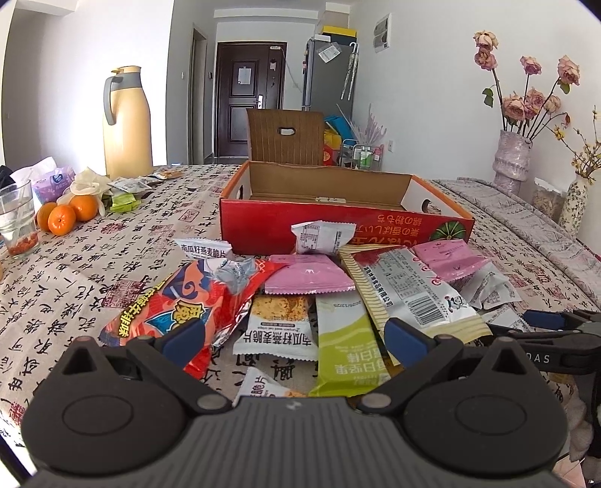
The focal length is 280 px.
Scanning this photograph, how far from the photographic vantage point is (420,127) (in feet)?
4.918

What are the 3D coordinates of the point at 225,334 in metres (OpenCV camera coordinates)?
(-0.053, 0.064, 0.204)

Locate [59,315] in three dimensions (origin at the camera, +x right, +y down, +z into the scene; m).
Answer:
(-0.235, 0.064, 0.201)

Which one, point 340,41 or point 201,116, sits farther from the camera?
point 201,116

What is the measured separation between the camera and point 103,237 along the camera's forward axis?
0.347 meters

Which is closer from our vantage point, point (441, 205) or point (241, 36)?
point (441, 205)

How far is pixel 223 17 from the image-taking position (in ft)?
10.686

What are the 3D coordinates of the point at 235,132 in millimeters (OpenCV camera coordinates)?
(-1032, -2035, 4443)

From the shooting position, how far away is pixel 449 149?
122.5cm

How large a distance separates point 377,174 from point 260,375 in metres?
0.442

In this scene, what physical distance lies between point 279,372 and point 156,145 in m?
2.907

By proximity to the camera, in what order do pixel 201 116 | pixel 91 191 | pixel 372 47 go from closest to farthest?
pixel 91 191 → pixel 372 47 → pixel 201 116

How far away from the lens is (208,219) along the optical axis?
1.381ft

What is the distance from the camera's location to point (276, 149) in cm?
125.8

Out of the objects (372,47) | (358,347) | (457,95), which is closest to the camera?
(358,347)

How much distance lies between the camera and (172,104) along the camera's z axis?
2.471 metres

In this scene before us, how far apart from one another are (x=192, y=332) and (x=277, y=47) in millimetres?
5046

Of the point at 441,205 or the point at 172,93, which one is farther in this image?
the point at 172,93

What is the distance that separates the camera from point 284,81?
411.1 cm

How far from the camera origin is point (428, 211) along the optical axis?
1.423 ft

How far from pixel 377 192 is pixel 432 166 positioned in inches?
44.74

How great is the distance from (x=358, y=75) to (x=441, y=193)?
2876 millimetres

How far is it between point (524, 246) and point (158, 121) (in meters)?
2.942
